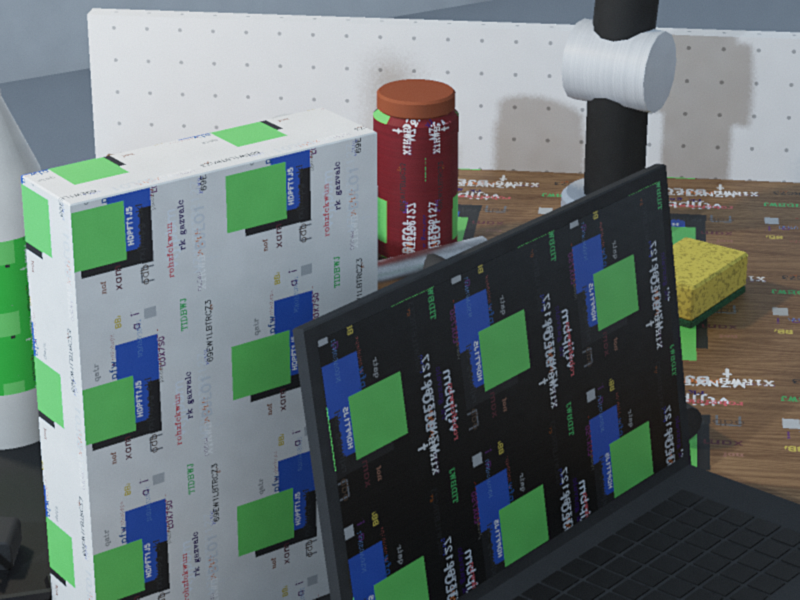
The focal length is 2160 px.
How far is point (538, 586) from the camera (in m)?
1.27
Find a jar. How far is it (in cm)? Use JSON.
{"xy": [416, 166], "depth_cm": 171.7}
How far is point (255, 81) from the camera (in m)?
1.96
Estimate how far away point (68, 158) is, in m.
4.16
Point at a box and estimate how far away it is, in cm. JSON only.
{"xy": [191, 354], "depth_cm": 116.7}
